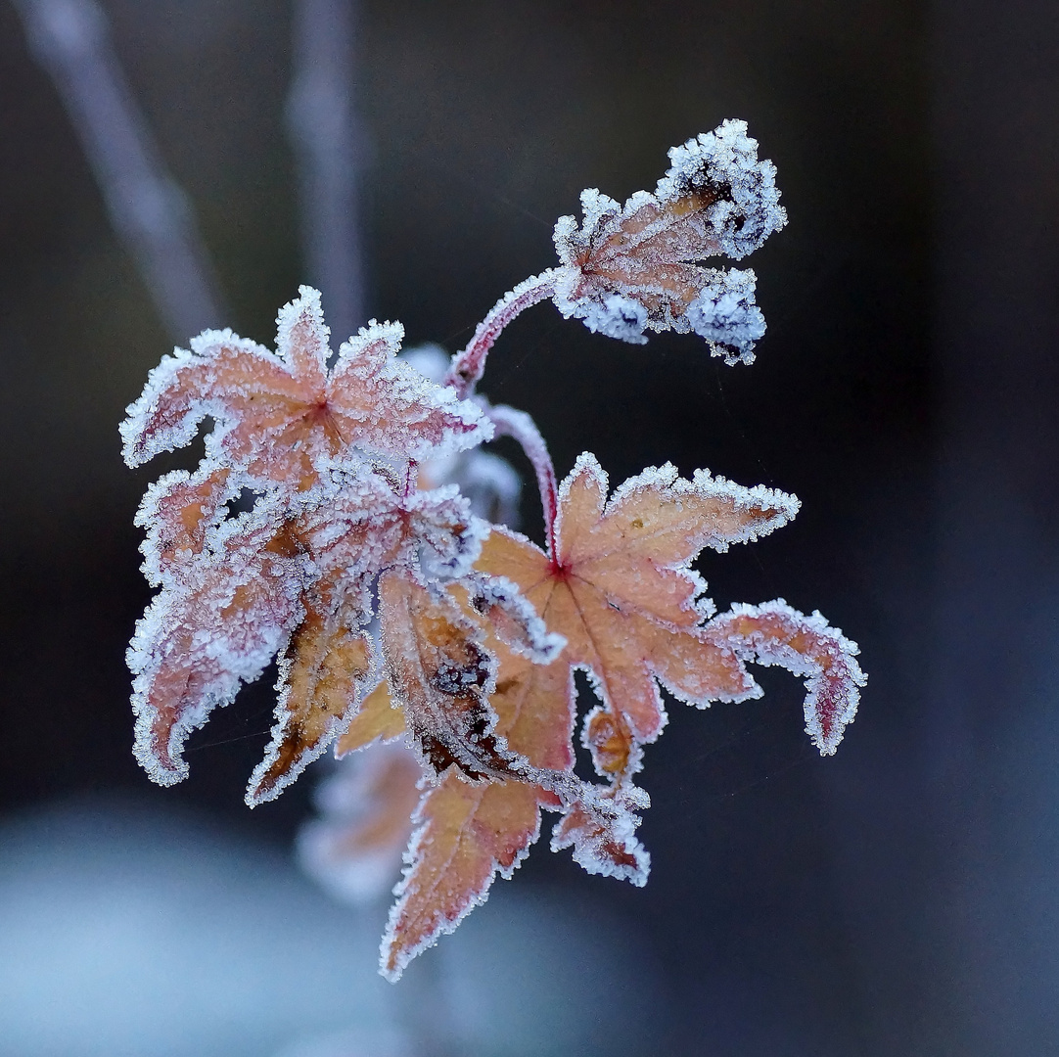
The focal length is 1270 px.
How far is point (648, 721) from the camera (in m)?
0.135
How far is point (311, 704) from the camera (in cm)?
12.2
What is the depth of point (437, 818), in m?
0.132
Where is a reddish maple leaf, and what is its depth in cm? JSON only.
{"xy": [659, 626], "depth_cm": 13.4}
